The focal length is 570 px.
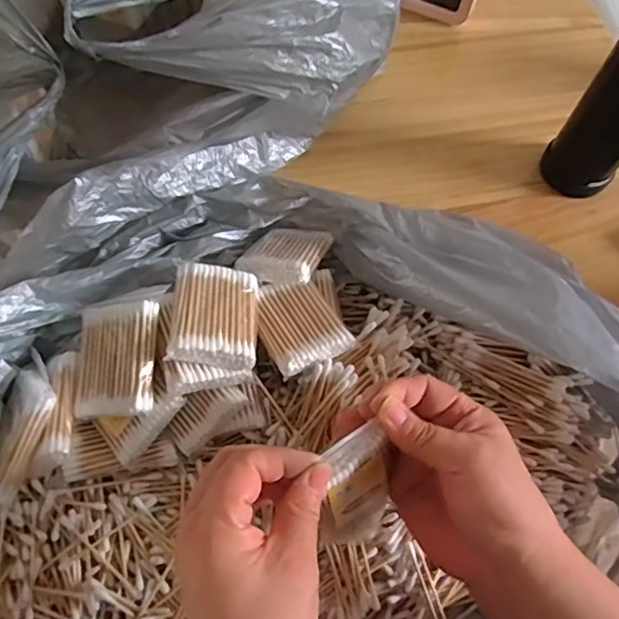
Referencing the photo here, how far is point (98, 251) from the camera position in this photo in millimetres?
450

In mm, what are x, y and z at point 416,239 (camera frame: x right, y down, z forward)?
(82, -54, 436)

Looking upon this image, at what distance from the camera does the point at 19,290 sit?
384 mm

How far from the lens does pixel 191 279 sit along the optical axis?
1.278 ft

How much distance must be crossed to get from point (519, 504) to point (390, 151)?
38.9 centimetres

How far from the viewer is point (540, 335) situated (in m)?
0.355

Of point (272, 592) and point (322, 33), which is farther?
point (322, 33)

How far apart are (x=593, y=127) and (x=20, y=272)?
0.496m

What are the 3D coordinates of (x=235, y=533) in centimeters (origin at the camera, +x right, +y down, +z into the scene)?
(-3.4, 10.4, 26.5)

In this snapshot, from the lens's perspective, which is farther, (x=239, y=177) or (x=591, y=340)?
(x=239, y=177)

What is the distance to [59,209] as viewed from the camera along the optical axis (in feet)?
1.339

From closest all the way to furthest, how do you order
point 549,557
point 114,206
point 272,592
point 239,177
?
point 272,592, point 549,557, point 114,206, point 239,177

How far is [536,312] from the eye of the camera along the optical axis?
366 mm

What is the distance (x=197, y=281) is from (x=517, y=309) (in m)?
0.213

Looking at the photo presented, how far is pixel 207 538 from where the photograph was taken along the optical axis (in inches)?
10.37

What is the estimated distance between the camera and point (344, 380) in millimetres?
390

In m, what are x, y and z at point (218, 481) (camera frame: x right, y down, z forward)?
(-0.044, 0.084, 0.278)

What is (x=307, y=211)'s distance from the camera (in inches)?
18.37

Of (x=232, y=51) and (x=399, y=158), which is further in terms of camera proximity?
(x=399, y=158)

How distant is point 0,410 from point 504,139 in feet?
1.714

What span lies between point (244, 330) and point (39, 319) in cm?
14.1

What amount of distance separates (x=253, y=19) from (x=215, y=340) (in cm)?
20.4

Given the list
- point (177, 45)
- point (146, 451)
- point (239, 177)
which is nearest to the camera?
point (177, 45)
